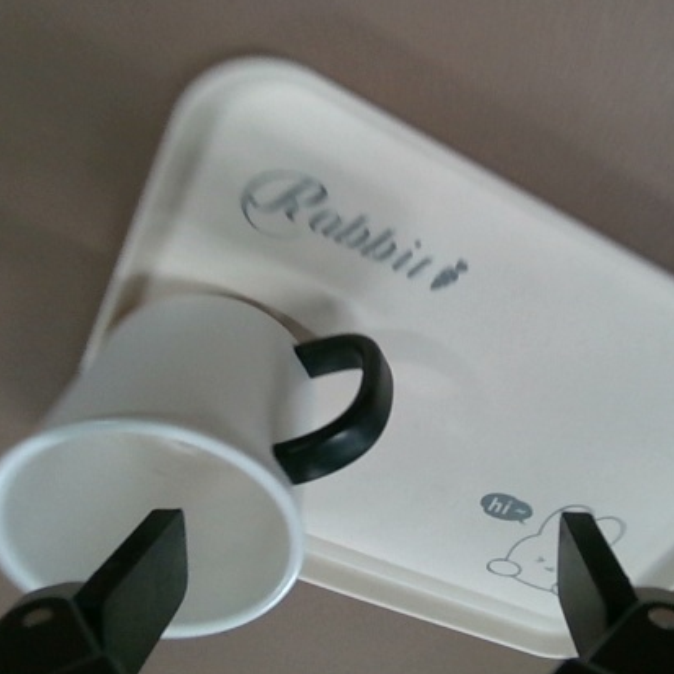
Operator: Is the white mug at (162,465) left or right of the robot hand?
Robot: left
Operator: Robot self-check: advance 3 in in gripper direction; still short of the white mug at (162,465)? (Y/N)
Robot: Y
